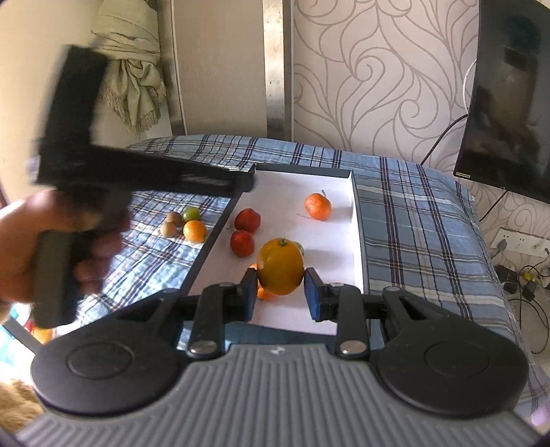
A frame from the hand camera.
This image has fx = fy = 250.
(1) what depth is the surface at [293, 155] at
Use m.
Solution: 0.535 meters
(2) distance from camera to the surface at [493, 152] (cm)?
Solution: 44.4 centimeters
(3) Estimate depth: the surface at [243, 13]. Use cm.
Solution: 49.0 centimeters
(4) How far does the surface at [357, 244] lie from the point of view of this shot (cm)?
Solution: 29.6 centimeters
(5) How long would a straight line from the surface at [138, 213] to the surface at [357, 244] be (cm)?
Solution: 35.4 centimeters
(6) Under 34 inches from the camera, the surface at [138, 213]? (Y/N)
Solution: Y
